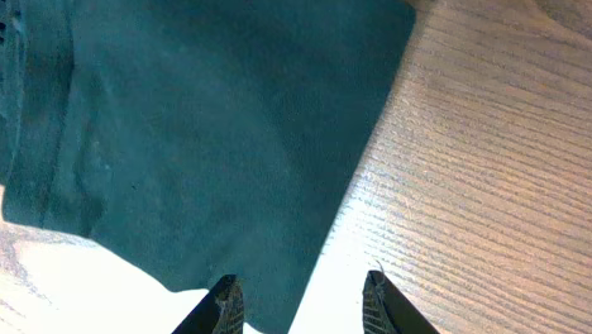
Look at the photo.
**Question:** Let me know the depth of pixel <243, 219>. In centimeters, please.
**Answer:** 22.2 cm

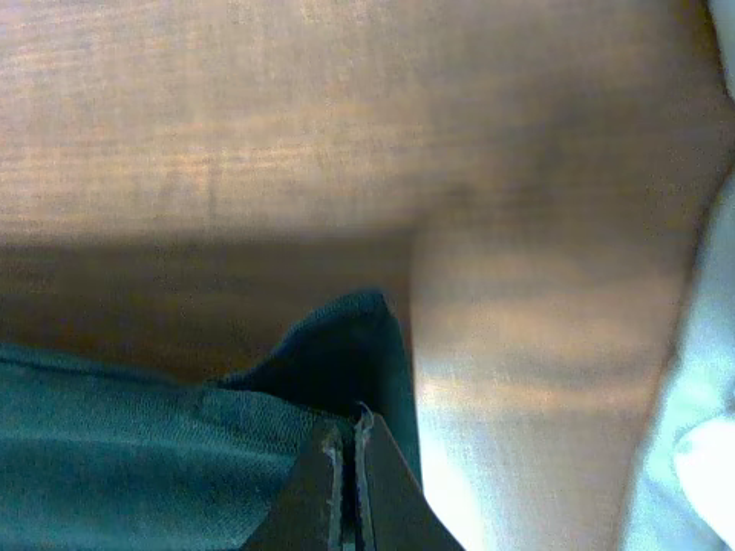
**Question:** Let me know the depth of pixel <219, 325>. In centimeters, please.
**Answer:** 21.3 cm

